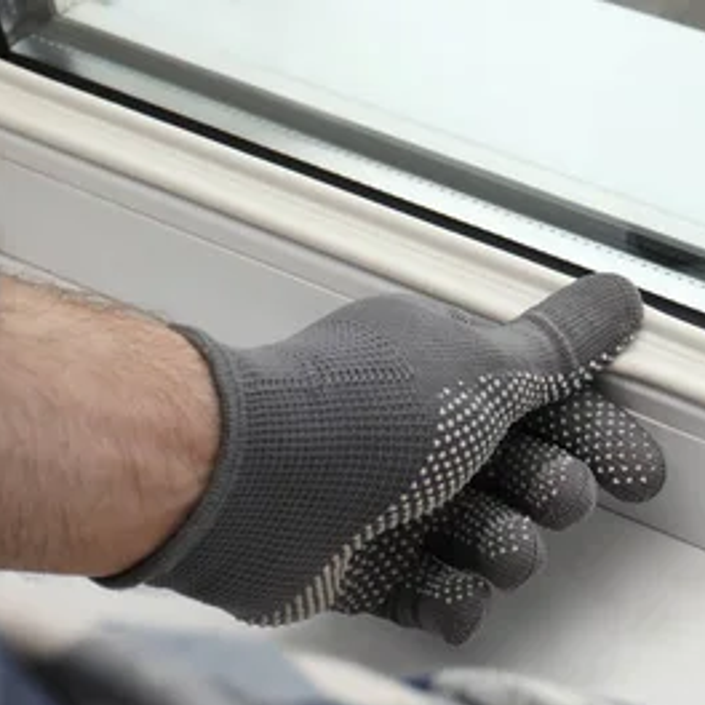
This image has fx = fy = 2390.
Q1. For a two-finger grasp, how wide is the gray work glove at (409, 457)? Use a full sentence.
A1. The real width of the gray work glove at (409, 457) is roughly 10 centimetres.

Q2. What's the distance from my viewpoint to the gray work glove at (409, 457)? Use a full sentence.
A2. The depth of the gray work glove at (409, 457) is 68 centimetres.

